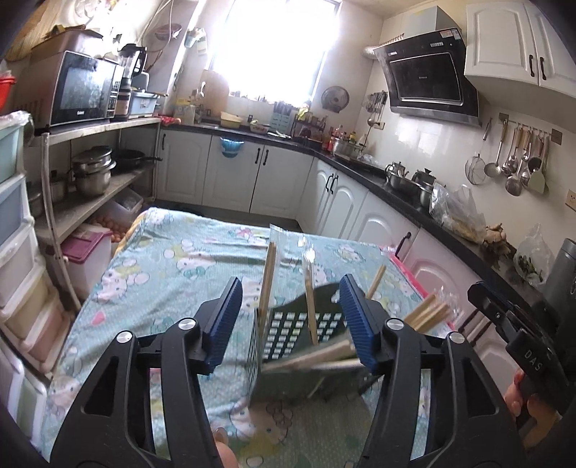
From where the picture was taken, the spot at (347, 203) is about 1.2 m away.
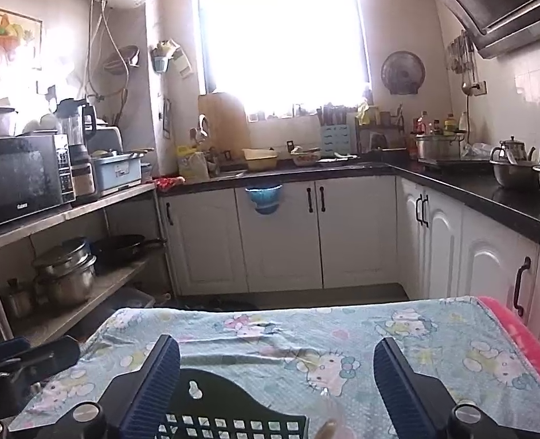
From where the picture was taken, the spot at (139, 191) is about 1.7 m away.
